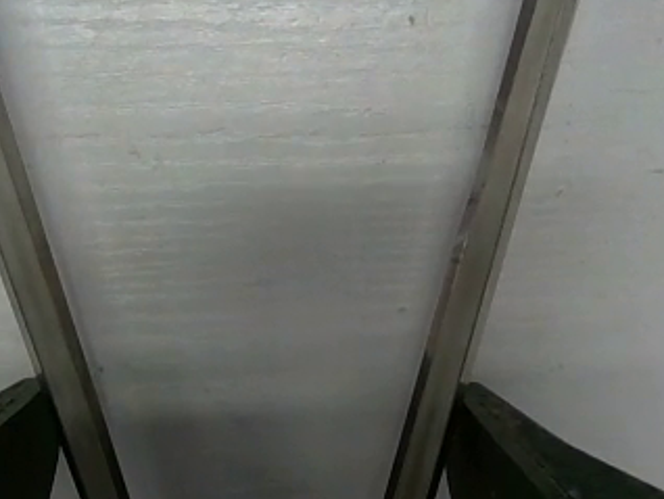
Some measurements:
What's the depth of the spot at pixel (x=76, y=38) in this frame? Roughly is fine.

14cm

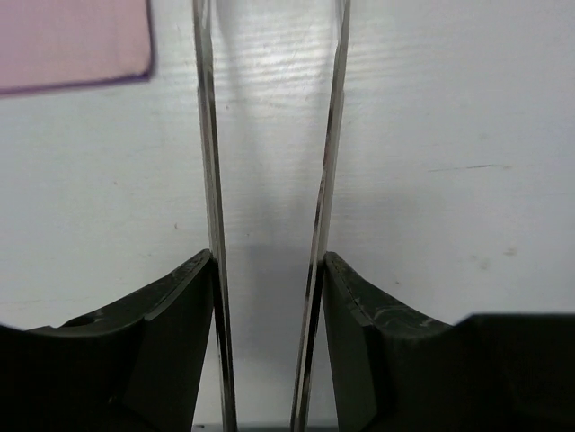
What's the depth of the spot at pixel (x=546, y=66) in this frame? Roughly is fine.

18cm

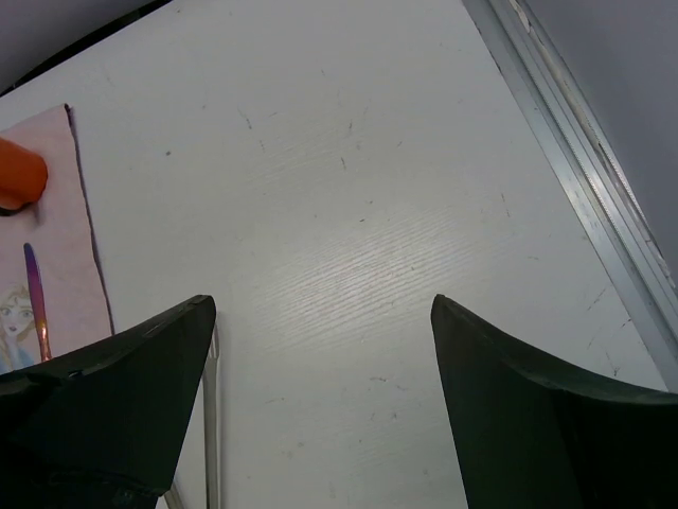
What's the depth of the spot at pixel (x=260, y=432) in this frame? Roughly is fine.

43cm

